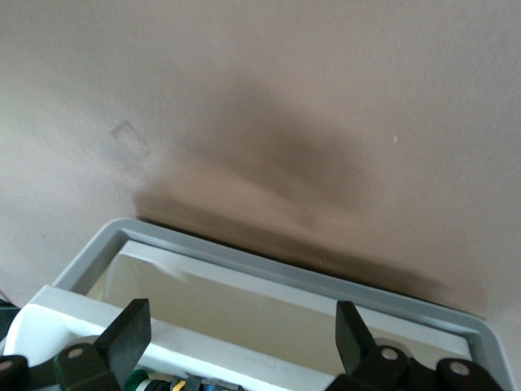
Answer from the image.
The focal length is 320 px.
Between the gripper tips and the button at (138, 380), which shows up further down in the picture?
the button at (138, 380)
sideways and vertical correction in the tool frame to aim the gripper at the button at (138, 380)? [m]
left 0.064, then down 0.049
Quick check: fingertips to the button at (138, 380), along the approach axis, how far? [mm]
20
